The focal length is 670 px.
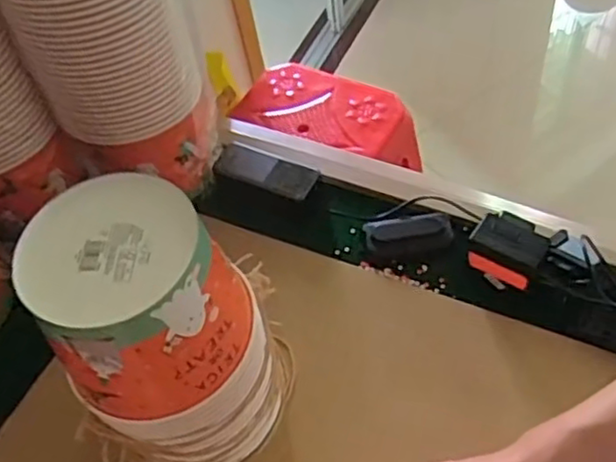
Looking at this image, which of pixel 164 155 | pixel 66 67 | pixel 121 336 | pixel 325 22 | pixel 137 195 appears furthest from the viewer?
pixel 325 22

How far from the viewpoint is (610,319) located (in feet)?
2.181

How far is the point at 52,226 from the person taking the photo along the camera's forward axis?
496 millimetres

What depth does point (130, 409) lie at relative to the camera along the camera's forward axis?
0.527 metres

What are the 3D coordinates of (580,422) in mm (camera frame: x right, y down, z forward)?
(171, 121, 411)

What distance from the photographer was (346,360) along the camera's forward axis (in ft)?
2.304

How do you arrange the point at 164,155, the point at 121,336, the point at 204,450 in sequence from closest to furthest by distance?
the point at 121,336 < the point at 204,450 < the point at 164,155

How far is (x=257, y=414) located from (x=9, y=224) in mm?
408

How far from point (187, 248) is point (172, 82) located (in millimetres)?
305

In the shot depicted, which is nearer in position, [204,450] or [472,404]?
[204,450]

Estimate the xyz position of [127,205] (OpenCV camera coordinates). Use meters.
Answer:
(-0.134, -0.019, 0.503)

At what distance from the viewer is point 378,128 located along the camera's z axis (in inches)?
44.30

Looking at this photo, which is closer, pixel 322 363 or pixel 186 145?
pixel 322 363

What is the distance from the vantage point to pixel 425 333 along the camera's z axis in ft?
2.340

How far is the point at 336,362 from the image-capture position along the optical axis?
27.64 inches

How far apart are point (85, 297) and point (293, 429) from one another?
0.284 metres

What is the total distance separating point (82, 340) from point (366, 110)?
2.640 ft

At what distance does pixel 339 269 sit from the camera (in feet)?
2.524

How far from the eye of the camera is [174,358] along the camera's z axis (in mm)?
491

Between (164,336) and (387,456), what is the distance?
0.282 m

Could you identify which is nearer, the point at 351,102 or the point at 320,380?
the point at 320,380

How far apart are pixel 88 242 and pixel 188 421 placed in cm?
17.4

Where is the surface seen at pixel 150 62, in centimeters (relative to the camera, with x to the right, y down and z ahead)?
(-16.1, -17.2, 69.0)
